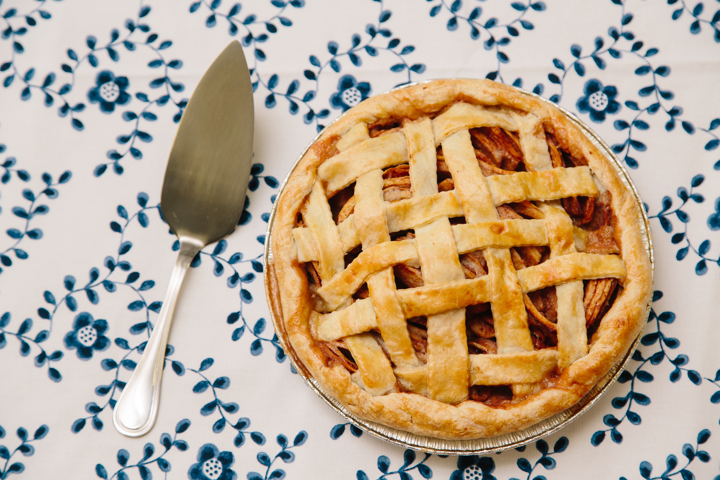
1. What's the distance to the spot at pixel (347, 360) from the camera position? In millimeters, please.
408 mm
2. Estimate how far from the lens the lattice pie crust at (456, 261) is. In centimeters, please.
38.2 cm
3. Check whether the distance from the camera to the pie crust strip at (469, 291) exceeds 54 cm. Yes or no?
no
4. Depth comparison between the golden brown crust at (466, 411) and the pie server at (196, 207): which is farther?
the pie server
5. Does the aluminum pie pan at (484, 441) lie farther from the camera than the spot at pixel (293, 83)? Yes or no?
no
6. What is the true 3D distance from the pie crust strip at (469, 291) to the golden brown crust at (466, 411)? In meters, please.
0.071 m
